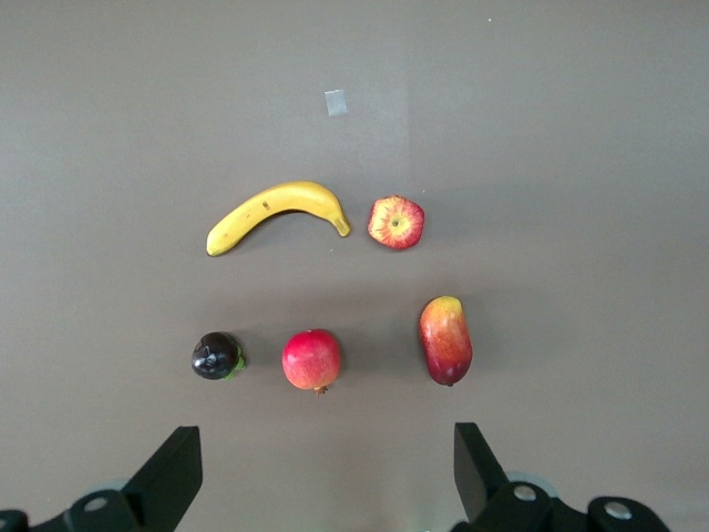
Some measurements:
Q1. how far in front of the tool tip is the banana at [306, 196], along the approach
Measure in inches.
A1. Around 15.1 in.

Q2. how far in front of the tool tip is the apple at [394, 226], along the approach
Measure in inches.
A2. Around 14.2 in.

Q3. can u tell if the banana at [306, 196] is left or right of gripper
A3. Left.

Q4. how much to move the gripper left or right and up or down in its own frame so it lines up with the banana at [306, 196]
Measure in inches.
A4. 2.2 in left, 4.8 in up.

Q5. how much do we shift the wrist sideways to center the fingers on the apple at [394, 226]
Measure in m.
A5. 0.054 m right.

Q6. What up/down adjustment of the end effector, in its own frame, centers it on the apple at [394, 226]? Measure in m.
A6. 0.084 m up.

